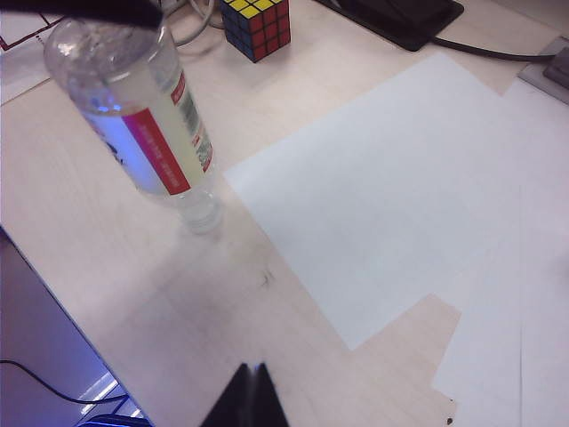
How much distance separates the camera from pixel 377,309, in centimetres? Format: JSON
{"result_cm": 33.4}
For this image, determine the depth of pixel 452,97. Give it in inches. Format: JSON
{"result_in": 17.4}
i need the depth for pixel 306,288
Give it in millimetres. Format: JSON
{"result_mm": 345}
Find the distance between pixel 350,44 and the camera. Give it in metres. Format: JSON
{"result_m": 0.492}
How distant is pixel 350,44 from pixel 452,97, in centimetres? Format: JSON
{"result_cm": 13.8}
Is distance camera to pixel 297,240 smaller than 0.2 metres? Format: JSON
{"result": false}
